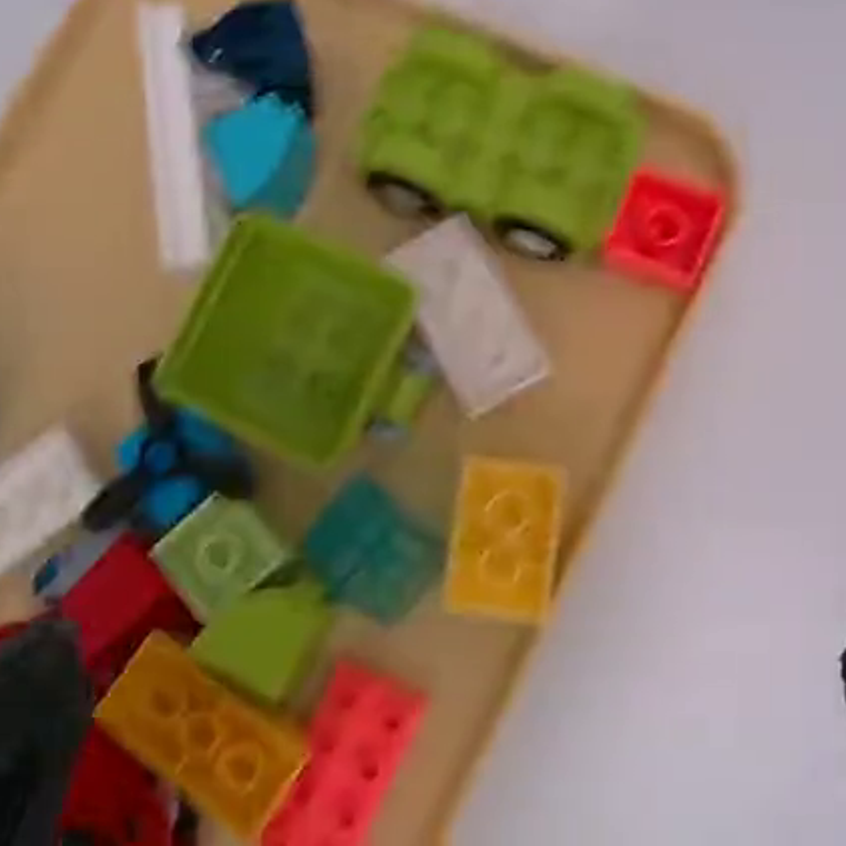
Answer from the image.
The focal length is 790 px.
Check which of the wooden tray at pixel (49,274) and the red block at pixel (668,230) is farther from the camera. wooden tray
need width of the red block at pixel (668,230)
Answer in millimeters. 33
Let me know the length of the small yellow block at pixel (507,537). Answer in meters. 0.05
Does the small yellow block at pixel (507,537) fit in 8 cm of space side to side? Yes
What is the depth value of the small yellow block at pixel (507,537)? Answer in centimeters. 25
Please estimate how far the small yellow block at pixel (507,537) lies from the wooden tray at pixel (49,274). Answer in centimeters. 20
